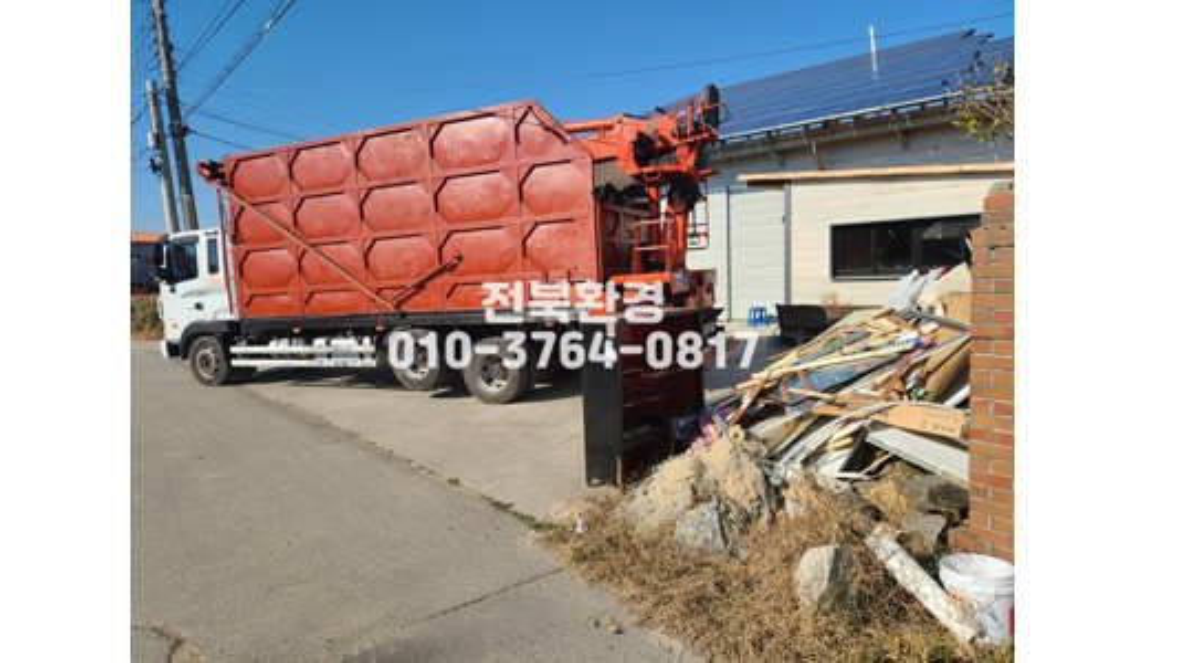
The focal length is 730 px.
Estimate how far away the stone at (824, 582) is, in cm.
282.4
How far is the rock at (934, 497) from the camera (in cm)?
346.7
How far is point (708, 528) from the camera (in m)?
3.537
